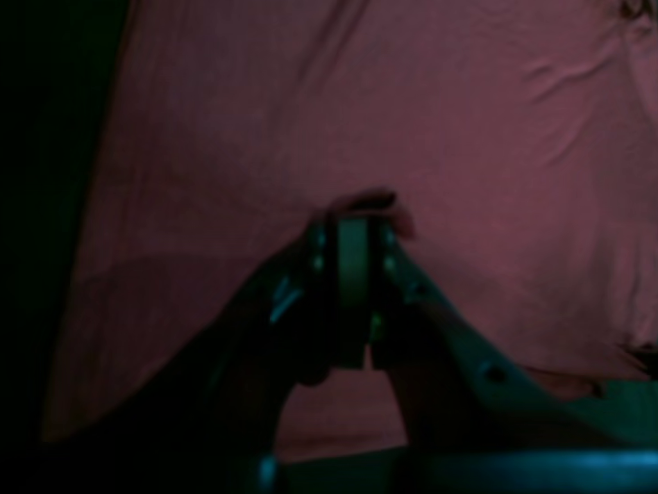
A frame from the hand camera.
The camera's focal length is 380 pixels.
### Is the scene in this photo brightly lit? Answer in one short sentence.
No, the scene is very dim.

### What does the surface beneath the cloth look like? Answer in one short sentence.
It is a dark green surface, dimly lit.

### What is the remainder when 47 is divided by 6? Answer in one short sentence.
The remainder is 5.

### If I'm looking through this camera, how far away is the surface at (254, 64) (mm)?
Maybe 224 millimeters.

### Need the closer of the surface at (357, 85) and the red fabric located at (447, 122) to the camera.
The surface at (357, 85), by the look of it.

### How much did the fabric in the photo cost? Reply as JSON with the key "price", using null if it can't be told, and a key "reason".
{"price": null, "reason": "The photo doesn't show what the fabric cost."}

